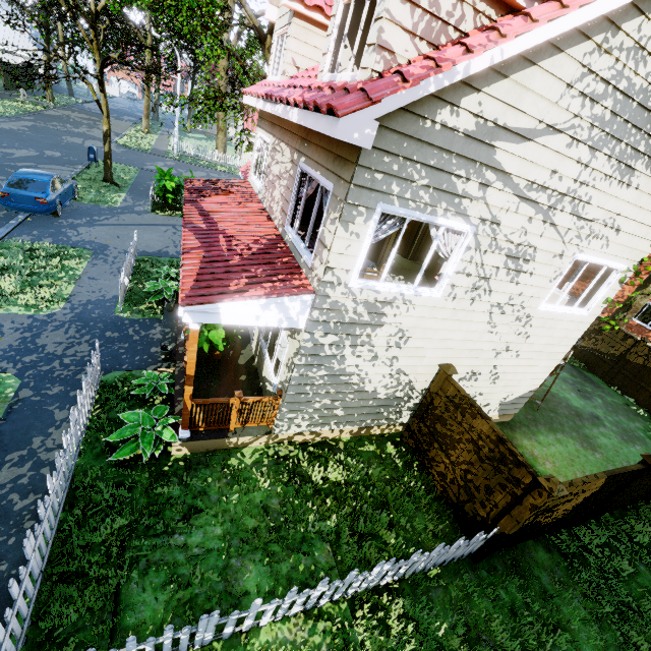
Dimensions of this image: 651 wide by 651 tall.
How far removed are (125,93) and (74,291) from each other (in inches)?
3335

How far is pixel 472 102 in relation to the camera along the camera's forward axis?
434 cm

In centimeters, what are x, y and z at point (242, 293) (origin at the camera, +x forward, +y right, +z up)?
(510, -130, 50)

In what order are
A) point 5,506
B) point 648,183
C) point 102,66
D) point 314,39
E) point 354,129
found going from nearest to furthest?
point 354,129, point 5,506, point 648,183, point 314,39, point 102,66

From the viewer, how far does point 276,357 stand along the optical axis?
7.32m

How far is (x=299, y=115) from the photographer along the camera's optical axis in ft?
16.5

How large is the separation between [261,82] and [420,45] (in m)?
7.03

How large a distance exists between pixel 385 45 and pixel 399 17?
30 centimetres

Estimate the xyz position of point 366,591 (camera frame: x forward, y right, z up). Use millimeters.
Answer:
(5445, 689, -4450)

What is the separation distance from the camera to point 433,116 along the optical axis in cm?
428

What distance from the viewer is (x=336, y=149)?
193 inches

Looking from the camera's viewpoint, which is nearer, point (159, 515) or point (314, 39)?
point (159, 515)

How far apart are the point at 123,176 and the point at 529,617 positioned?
88.4 ft

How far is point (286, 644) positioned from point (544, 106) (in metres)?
8.53

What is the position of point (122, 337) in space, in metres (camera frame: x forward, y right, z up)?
(8.88, -5.53, -0.32)

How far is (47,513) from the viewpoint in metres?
4.49

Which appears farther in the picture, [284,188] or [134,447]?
[284,188]

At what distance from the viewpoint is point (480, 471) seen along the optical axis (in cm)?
643

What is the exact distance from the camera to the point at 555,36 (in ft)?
13.8

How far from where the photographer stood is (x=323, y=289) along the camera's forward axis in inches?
209

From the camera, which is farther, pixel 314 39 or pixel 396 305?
pixel 314 39

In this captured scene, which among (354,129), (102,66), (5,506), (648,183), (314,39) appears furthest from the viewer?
(102,66)

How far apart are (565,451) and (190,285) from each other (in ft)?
38.4
